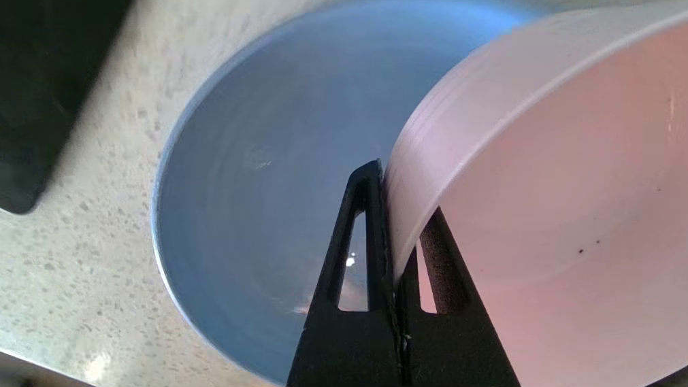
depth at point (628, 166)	14.6 centimetres.
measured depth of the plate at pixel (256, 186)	19.6 centimetres.
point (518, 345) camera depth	15.7 centimetres.
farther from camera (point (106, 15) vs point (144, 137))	Point (144, 137).
